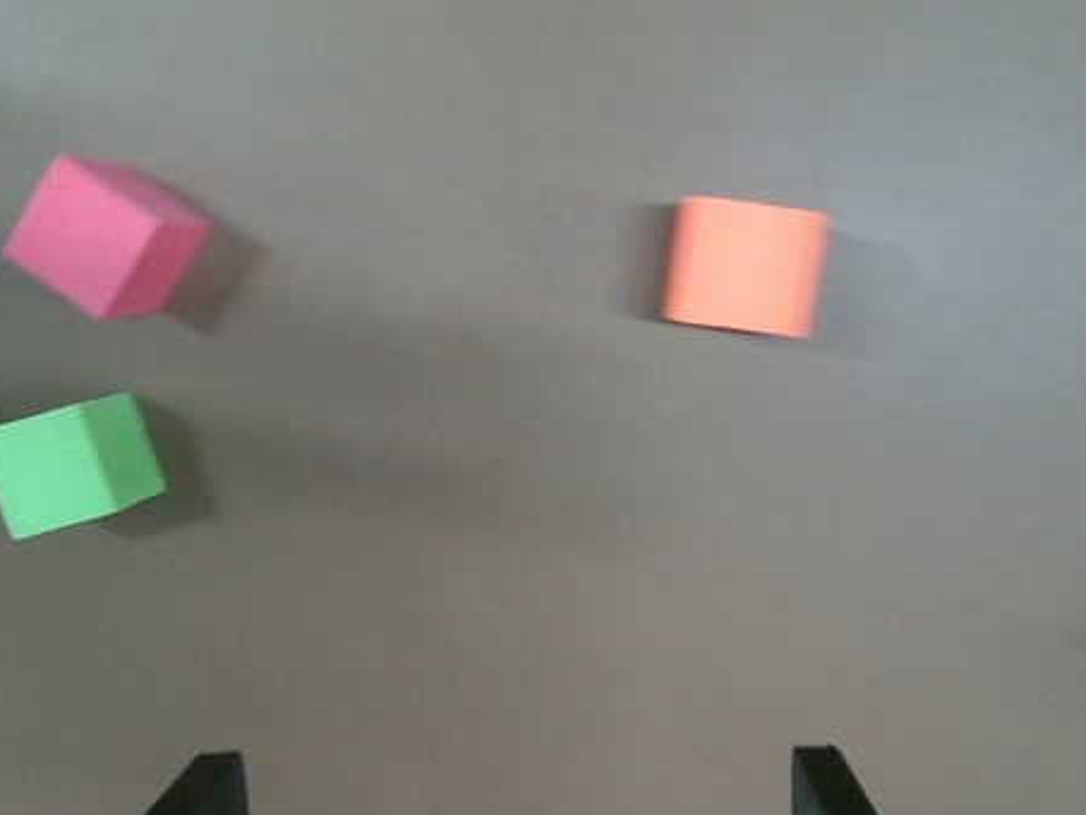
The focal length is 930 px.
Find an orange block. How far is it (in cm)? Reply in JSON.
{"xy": [746, 267], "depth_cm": 43.8}
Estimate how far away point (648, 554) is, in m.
0.53
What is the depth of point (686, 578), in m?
0.53
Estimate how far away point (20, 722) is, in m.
0.57
